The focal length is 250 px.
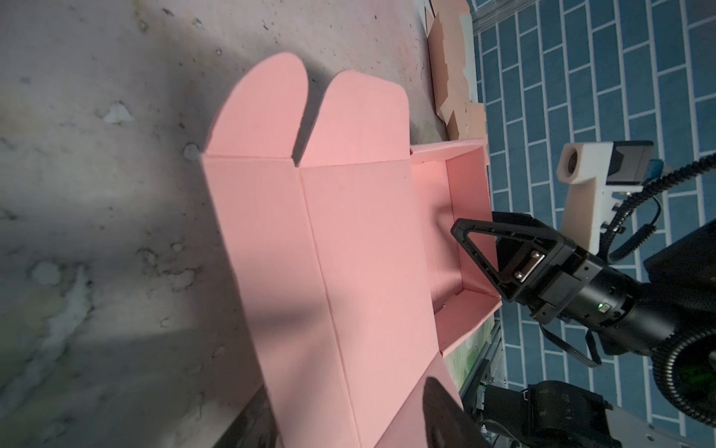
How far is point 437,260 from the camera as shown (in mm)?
260

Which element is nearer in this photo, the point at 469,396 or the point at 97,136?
the point at 97,136

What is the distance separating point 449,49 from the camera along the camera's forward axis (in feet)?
1.388

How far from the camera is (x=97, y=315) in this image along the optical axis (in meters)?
0.079

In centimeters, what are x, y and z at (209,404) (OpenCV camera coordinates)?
(-5.7, 6.1, 10.2)

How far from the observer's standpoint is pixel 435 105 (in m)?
0.355

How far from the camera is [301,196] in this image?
10.5 cm

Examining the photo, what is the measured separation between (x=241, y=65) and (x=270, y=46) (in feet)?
0.084

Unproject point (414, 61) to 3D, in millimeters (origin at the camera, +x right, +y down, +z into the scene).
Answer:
(79, -206, 302)

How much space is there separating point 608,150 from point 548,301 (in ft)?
0.399

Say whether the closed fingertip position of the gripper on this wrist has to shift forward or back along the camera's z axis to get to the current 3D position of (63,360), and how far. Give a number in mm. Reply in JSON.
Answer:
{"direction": "back", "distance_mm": 21}

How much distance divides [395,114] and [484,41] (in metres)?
0.764

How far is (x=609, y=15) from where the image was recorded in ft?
1.737

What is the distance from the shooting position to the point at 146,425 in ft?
0.284

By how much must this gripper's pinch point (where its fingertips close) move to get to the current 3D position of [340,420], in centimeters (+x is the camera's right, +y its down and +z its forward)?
(-0.3, 2.5, 2.3)

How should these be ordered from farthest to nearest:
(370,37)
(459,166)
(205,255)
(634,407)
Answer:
(634,407) → (459,166) → (370,37) → (205,255)

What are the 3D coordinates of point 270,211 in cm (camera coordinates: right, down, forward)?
(-2.9, -1.1, 9.3)

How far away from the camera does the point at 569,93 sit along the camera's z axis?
1.875ft

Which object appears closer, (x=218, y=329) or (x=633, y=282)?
(x=218, y=329)

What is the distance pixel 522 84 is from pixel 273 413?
82.6 cm

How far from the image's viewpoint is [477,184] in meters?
0.263

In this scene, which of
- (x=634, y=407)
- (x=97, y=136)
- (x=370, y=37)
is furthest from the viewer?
(x=634, y=407)

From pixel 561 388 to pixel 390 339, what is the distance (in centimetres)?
36.2

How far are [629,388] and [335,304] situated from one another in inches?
30.68

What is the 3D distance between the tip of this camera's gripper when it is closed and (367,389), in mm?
43

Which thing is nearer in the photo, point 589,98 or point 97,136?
point 97,136

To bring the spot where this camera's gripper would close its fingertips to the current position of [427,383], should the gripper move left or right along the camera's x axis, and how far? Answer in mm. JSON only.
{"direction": "right", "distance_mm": 29}
